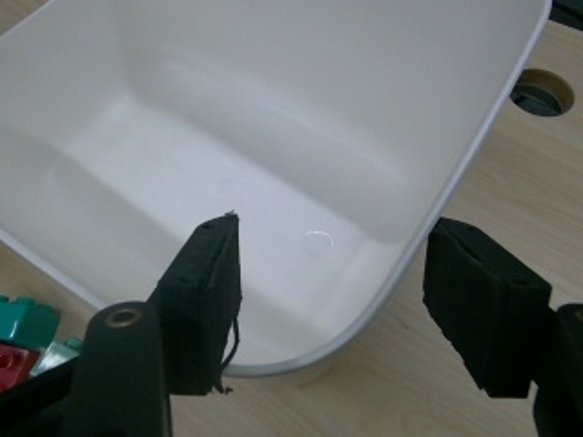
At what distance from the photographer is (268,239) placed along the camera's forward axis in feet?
0.82

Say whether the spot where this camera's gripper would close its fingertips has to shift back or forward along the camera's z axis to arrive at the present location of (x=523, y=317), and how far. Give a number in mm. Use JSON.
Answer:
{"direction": "back", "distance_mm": 46}

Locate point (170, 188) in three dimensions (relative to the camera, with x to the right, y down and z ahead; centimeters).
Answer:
(-8.3, -2.1, 27.5)

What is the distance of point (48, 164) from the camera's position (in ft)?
0.91

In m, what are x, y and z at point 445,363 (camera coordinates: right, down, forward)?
(0.086, 0.081, 0.219)

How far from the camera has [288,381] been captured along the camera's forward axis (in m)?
0.22

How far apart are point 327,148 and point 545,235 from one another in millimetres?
151

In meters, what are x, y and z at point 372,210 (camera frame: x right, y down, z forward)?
(0.051, -0.005, 0.249)

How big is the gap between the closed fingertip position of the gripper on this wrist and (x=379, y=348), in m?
0.14

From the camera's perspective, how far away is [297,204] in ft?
0.85

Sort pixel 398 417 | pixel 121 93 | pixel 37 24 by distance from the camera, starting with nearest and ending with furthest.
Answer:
pixel 398 417 < pixel 37 24 < pixel 121 93

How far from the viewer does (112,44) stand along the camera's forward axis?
280mm

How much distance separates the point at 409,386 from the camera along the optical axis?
21.5 centimetres

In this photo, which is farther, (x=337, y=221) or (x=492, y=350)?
(x=337, y=221)

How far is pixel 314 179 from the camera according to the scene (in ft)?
0.86

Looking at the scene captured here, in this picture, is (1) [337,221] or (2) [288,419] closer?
(2) [288,419]

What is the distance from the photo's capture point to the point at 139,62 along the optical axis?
294 millimetres

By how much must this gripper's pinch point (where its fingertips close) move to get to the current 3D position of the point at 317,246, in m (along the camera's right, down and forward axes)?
(0.006, 0.011, 0.134)

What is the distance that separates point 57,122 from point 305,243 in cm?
19.2

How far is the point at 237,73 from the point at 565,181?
0.785ft

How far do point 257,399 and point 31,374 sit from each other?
5.06 inches

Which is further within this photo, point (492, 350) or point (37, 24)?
point (37, 24)

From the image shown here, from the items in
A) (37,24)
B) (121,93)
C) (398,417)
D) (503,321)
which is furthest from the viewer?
(121,93)

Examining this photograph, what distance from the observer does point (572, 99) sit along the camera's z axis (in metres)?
0.30

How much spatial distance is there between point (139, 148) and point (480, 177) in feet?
0.80

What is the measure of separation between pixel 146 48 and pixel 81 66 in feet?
0.15

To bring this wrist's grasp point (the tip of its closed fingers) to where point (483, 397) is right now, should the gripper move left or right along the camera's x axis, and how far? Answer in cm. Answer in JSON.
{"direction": "right", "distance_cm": 9.3}
